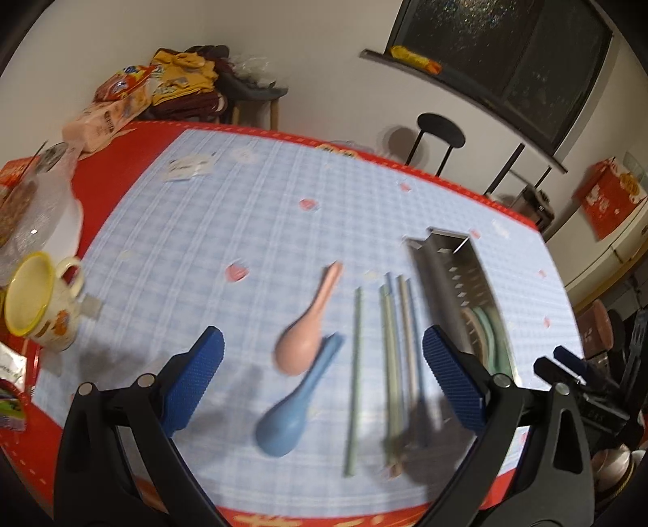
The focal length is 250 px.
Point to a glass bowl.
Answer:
[36,214]

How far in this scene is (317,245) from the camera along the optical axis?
0.340 metres

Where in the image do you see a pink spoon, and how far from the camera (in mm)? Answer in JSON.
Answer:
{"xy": [309, 328], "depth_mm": 252}

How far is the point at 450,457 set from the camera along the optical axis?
0.658ft

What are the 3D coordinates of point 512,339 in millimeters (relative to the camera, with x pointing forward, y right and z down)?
(323, 324, 137)

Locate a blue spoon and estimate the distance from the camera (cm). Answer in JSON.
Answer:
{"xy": [299, 401], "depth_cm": 21.9}

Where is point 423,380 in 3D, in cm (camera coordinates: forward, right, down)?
(25.8, 11.9, 14.5)

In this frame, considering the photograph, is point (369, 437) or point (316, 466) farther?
point (369, 437)

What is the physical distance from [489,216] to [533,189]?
99.4cm

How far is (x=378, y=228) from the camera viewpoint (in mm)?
391

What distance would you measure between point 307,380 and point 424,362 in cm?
14.6

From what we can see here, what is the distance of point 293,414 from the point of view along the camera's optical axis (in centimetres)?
20.8

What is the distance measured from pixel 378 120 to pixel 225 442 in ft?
4.349

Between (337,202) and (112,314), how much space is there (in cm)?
37.0

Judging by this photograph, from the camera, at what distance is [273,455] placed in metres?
0.180

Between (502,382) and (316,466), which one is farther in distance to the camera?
(316,466)

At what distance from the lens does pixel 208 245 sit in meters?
0.299

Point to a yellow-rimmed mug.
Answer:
[39,300]

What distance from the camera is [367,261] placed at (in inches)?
13.61

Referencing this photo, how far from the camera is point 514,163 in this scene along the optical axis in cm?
114.0

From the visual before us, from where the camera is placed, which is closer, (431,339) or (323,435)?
(431,339)
